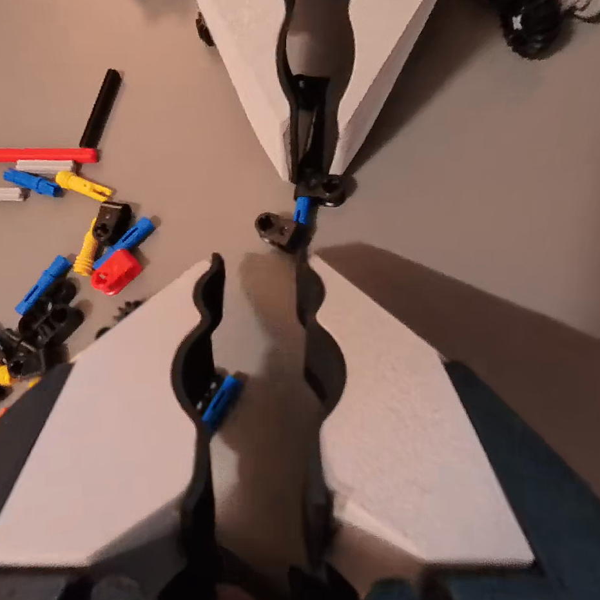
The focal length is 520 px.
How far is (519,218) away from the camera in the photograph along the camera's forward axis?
154 millimetres

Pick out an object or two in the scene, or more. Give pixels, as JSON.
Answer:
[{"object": "loose blue pin", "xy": [220, 399]}]

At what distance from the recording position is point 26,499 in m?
0.067

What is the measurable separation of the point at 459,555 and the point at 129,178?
0.513 ft

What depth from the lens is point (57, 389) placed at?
84 mm

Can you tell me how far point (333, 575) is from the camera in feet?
0.450

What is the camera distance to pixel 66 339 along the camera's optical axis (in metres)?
0.168

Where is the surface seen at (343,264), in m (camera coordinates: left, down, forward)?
(-0.013, -0.010, 0.159)

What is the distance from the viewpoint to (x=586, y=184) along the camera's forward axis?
0.154m

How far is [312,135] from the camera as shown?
164mm

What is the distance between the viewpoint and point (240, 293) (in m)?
0.162

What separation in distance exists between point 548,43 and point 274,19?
80 millimetres

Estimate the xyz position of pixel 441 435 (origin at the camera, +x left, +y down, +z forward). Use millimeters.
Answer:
(-21, 21, 81)
